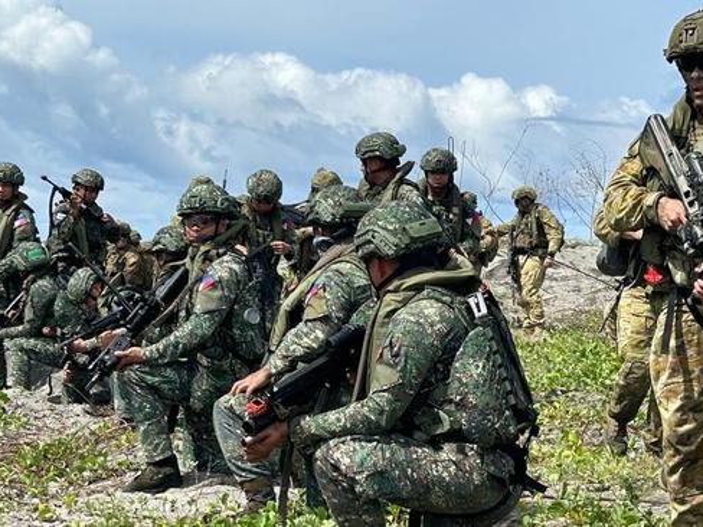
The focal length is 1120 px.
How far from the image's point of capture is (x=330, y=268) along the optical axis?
18.1 feet

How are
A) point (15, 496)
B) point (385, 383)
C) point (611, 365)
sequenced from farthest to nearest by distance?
point (611, 365) > point (15, 496) > point (385, 383)

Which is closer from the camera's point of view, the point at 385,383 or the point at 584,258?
the point at 385,383

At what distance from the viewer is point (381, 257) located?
182 inches

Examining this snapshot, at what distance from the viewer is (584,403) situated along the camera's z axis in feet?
28.0

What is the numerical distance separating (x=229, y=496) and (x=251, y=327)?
1028 millimetres

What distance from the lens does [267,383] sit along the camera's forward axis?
202 inches

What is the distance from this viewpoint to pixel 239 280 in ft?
22.0

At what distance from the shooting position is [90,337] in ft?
26.7

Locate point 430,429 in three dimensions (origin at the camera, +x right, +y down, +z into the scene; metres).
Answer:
(0.31, 0.66, 4.42)

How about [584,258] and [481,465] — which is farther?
[584,258]

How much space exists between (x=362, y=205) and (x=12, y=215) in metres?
6.33

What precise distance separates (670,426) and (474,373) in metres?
0.92

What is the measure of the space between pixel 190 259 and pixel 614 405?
9.21 ft

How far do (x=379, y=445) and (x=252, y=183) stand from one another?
20.9 feet

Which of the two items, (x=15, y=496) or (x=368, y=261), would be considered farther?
(x=15, y=496)

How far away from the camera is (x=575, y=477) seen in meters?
6.27

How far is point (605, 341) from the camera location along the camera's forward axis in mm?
11907

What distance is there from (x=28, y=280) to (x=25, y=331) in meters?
0.52

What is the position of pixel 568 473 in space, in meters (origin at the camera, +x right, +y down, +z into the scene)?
(1.23, 1.19, 6.33)

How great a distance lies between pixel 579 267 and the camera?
19351 mm

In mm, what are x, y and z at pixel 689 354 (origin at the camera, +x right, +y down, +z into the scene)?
(1385, 375, 4561)

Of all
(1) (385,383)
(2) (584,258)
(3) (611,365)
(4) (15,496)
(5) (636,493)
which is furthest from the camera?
(2) (584,258)
